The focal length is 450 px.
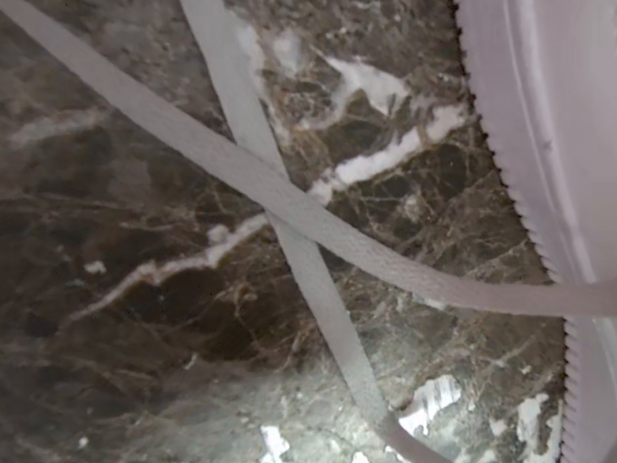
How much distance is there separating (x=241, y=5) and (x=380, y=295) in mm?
71

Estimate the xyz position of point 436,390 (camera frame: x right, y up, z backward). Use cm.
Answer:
(3.8, -4.5, -13.1)

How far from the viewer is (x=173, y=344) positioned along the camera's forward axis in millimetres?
121

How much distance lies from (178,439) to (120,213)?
5.4 cm

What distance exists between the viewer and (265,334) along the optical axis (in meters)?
0.123

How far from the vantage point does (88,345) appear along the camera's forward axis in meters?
0.119

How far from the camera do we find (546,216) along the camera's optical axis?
0.107m

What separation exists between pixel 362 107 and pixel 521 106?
1.53 inches

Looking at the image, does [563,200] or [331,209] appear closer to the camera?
[563,200]

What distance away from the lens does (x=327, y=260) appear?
121mm

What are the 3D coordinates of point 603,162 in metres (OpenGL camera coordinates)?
(0.059, 0.014, -0.083)

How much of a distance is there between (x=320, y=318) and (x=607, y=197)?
0.249ft

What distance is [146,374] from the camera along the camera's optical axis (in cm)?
12.1

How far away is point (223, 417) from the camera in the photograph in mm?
125

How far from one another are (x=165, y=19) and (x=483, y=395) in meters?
0.123

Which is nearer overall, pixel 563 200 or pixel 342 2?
pixel 563 200

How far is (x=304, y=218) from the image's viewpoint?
0.118m

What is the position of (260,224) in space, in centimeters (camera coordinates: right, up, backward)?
(-1.1, 0.1, -12.0)

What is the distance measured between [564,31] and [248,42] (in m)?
0.068

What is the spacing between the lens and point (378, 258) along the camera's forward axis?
0.123 meters

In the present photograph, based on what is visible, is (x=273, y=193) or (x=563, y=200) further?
(x=273, y=193)
